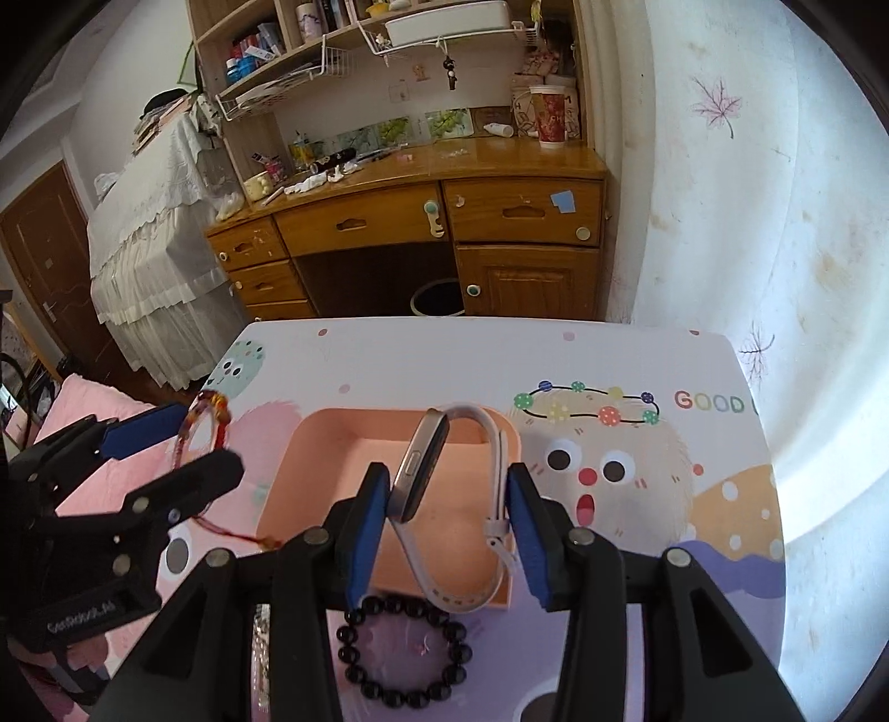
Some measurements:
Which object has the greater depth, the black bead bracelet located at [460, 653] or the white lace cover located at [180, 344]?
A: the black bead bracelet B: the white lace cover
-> B: the white lace cover
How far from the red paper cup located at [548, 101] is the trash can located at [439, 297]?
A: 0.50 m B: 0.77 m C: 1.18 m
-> B: 0.77 m
